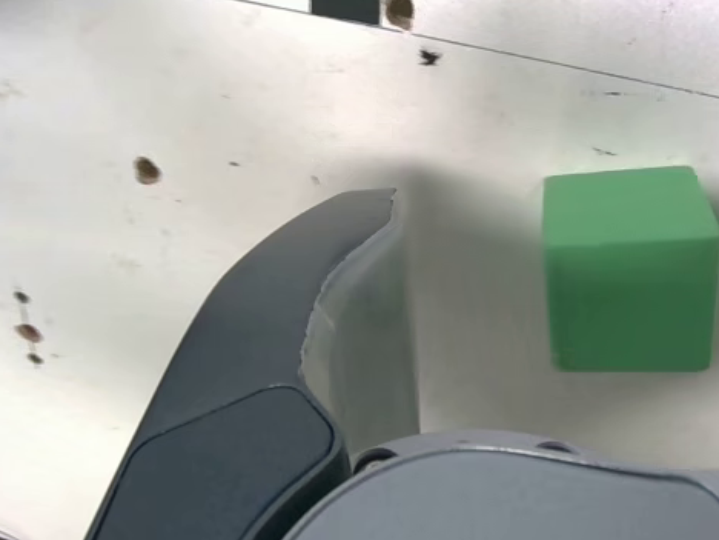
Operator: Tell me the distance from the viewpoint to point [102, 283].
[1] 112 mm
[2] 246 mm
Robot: [2]
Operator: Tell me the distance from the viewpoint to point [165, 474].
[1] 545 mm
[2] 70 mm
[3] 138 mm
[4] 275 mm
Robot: [2]
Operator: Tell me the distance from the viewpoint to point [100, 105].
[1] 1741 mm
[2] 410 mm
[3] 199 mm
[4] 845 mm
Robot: [3]
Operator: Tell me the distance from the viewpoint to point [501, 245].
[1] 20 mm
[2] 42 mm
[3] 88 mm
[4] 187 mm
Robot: [4]
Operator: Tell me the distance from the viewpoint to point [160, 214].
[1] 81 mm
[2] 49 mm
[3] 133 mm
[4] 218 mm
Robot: [4]
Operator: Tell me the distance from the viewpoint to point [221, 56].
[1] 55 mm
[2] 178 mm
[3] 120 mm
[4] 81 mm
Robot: [2]
